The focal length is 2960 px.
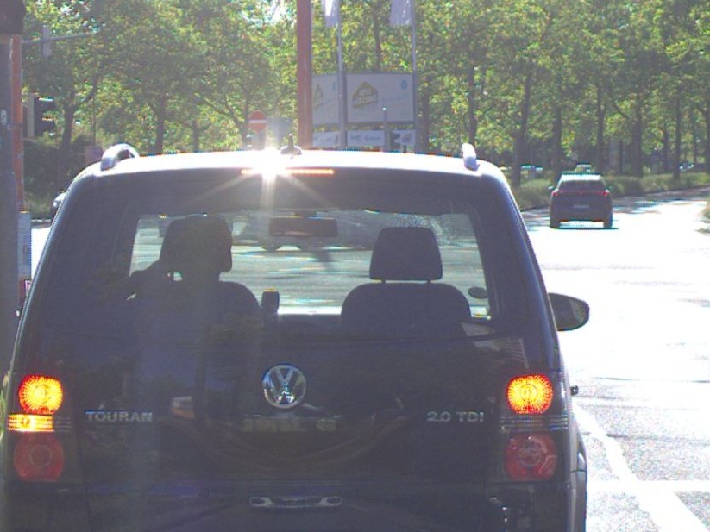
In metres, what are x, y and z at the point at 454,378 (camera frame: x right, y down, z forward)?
(0.27, 0.30, 7.99)

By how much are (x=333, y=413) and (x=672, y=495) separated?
6.74 meters

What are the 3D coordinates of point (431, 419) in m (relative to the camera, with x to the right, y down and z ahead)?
(0.21, 0.41, 7.95)

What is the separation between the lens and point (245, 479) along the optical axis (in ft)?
26.5

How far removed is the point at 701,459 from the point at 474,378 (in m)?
8.88

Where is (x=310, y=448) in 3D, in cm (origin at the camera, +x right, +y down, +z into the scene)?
(-12, 50, 809)

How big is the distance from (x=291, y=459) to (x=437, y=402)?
433 mm

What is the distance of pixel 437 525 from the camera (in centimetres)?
801

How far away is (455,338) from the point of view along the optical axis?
807cm

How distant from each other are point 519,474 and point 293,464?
0.61 metres

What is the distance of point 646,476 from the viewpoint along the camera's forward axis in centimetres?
1560

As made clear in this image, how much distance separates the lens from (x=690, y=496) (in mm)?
14659

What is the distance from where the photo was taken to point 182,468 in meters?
8.06

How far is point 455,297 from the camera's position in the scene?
26.4 feet

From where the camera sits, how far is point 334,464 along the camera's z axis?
26.3ft

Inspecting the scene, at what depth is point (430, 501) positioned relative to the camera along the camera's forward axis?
25.9 feet

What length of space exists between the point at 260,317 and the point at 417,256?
1.66m

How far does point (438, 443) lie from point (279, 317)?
1968 millimetres
